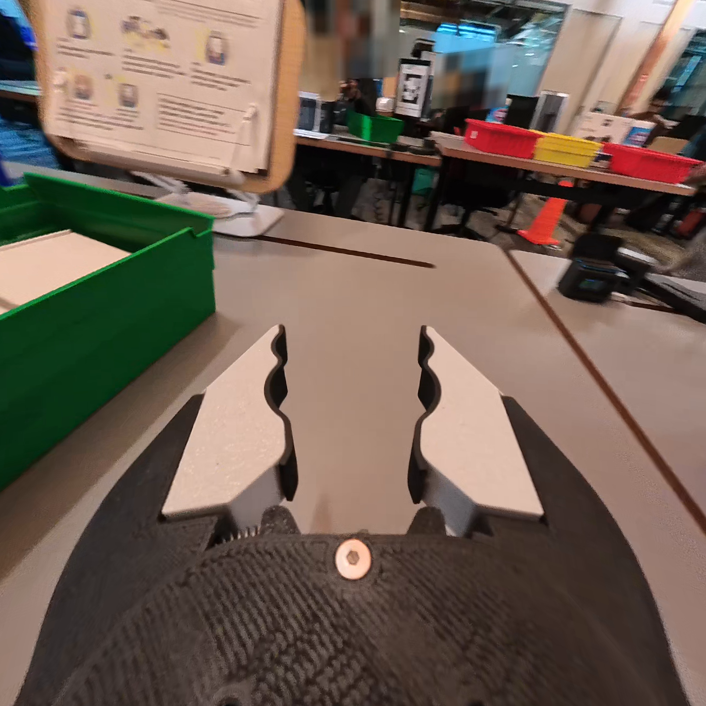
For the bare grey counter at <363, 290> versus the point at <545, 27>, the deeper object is the point at <545, 27>.
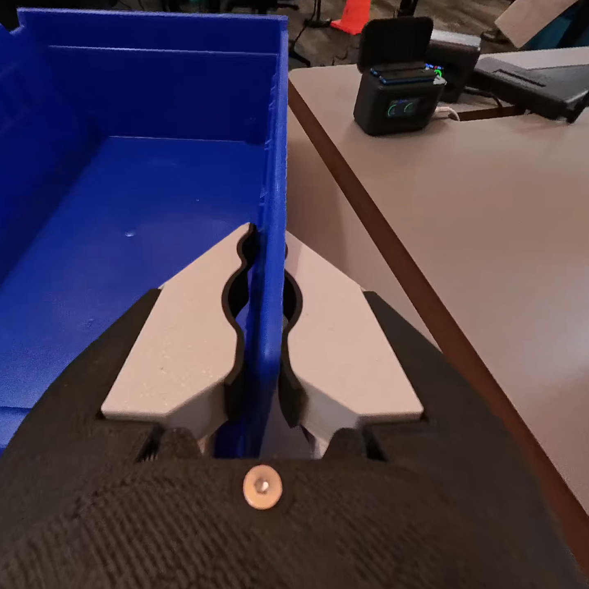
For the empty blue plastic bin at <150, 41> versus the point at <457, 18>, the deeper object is the point at <457, 18>.
